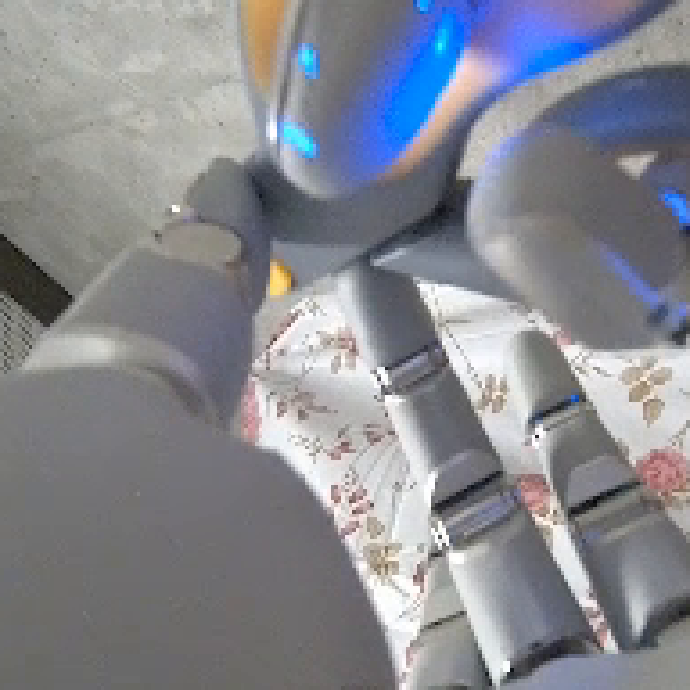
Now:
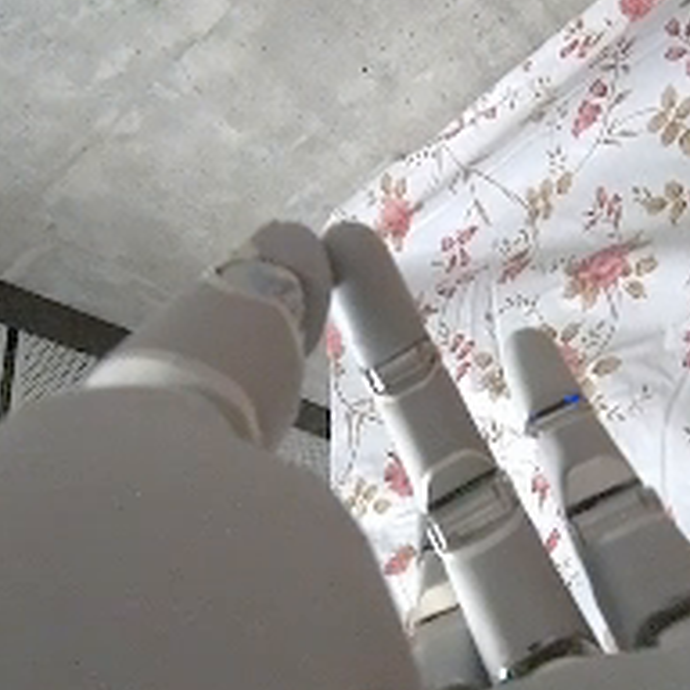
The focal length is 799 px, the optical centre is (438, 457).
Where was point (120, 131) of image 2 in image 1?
[131, 124]
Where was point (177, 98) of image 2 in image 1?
[197, 122]
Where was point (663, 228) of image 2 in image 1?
hidden
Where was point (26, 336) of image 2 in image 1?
out of view
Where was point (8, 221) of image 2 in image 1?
out of view
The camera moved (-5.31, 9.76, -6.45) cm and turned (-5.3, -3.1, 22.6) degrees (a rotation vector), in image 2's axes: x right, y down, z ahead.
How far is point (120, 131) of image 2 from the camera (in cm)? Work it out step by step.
Match in image 1: (131, 124)
Lens distortion: small, but non-square pixels can throw off triangulation
Depth by eye: about 114.0 cm
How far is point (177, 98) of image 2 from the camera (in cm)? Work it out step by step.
Match in image 1: (197, 122)
Lens distortion: small, but non-square pixels can throw off triangulation
Depth by eye: about 109.6 cm
